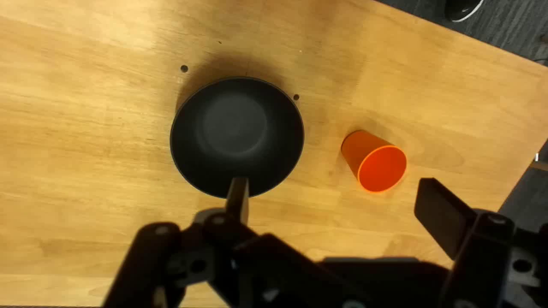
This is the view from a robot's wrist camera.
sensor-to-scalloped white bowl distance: no scalloped white bowl visible
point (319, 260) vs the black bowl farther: point (319, 260)
